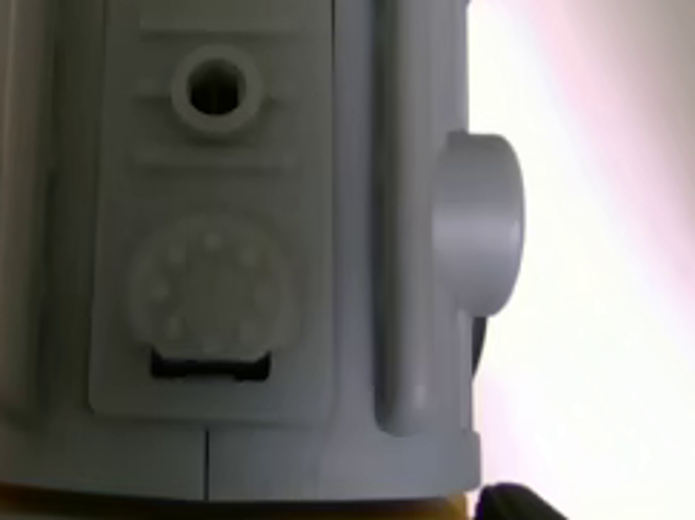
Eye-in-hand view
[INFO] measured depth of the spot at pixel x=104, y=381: 7 centimetres
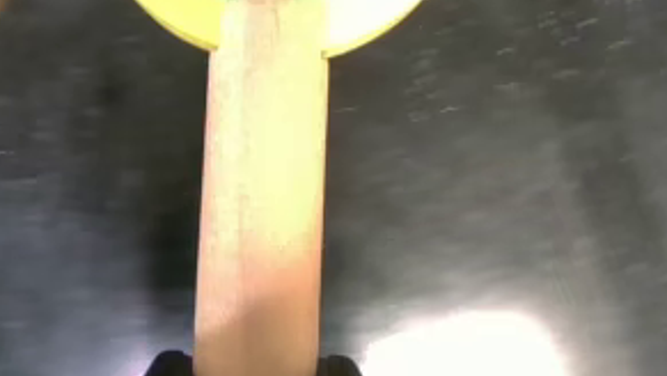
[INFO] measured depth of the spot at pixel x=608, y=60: 20 centimetres
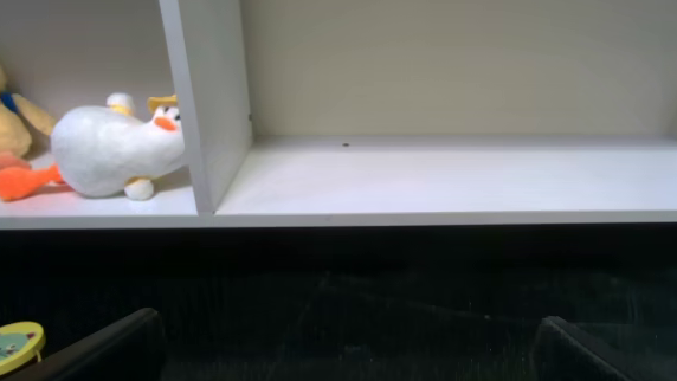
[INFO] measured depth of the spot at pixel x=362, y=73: 45 centimetres
